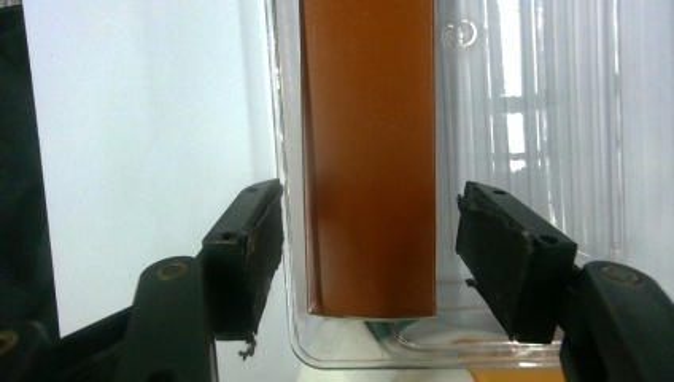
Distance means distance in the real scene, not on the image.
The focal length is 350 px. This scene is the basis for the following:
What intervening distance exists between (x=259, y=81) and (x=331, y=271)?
0.12m

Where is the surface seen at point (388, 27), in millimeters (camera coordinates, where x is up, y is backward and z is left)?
(55, -116, -18)

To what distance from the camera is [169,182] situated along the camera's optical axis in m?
0.20

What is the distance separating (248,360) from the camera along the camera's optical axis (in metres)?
0.20

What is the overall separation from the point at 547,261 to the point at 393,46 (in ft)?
0.27

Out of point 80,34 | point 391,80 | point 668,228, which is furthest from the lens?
point 80,34

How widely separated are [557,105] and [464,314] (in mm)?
119

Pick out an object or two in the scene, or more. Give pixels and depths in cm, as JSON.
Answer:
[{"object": "box", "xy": [369, 159], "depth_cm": 12.1}]

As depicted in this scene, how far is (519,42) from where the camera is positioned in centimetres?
17.5

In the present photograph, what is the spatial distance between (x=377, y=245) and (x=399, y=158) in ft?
0.10

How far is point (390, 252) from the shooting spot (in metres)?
0.12

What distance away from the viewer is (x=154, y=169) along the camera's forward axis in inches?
7.85

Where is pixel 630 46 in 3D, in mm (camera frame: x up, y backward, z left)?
(71, -170, -146)

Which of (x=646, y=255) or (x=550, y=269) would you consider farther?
(x=646, y=255)

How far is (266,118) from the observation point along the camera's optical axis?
19.1 cm

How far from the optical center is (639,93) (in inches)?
6.77

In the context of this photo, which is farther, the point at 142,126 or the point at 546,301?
the point at 142,126

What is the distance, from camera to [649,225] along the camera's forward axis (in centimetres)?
17.7
